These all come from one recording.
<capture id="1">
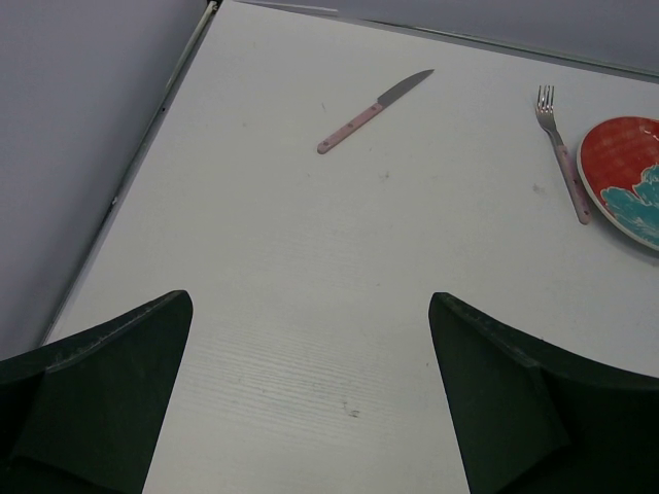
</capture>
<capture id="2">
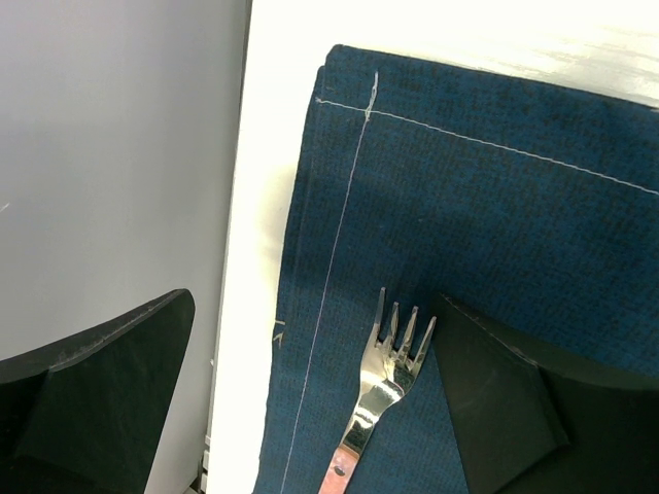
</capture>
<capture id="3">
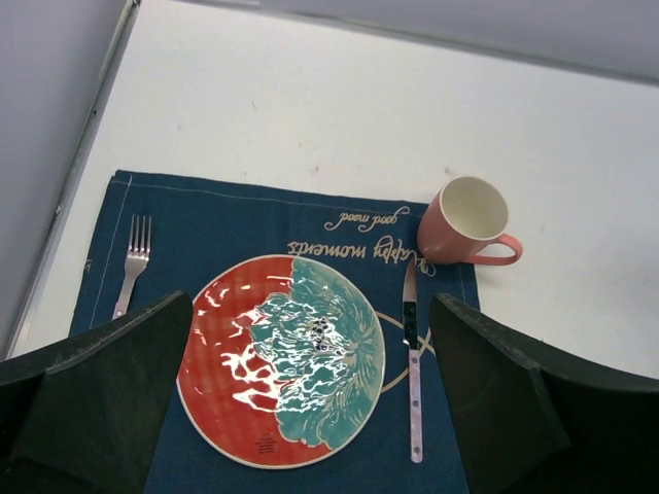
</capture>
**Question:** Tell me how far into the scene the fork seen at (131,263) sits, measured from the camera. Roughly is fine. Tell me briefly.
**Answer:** Estimated at 448 millimeters.

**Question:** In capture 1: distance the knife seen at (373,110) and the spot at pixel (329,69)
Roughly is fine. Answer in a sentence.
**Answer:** I get 96 millimeters.

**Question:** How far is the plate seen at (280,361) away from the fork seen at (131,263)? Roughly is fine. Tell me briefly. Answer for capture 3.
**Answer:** ~199 millimeters

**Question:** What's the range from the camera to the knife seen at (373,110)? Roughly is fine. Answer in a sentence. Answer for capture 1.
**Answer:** It's roughly 532 millimeters from the lens.

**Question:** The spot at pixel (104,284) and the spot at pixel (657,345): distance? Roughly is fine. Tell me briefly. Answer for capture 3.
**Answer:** Somewhere around 678 millimeters.

